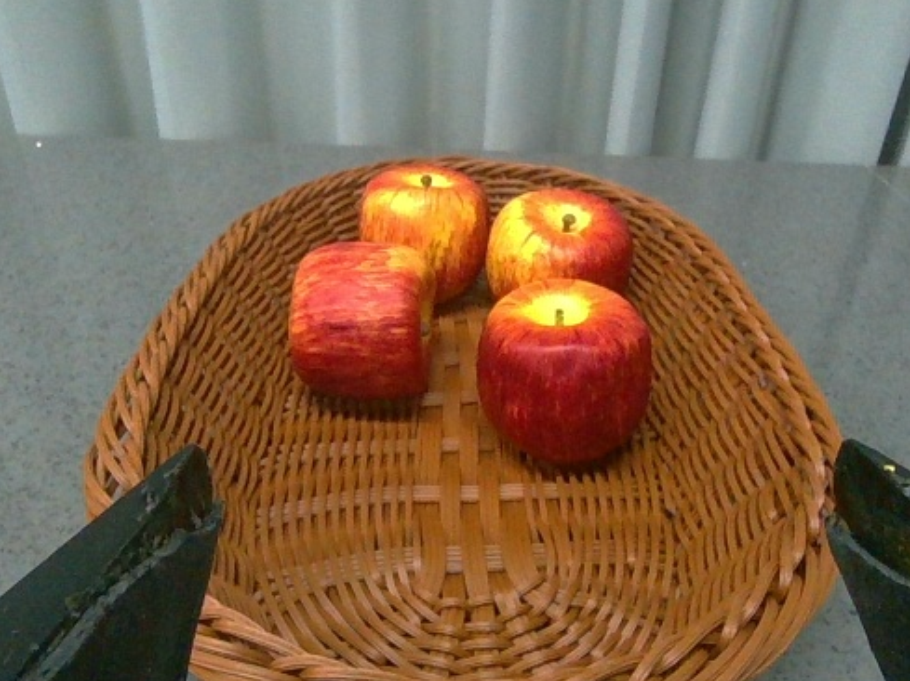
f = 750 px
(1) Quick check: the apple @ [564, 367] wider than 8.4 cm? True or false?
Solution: False
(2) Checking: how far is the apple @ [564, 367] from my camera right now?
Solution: 10.2 in
